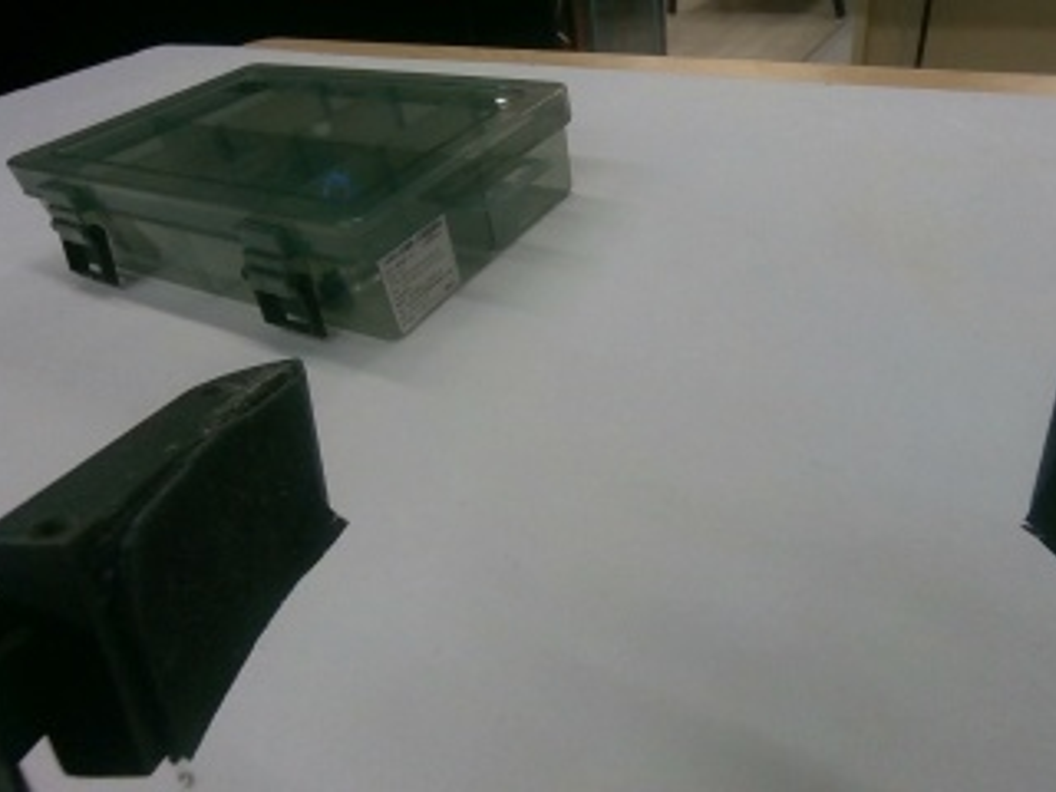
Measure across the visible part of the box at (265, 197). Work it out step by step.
Actual size: about 21.6 cm
Edges: (20, 181), (540, 215)
Size in pixels = sqrt((540 - 20)^2 + (215 - 181)^2) = 521 px
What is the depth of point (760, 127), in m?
0.37
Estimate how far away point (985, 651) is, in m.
0.14
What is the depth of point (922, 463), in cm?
18.5
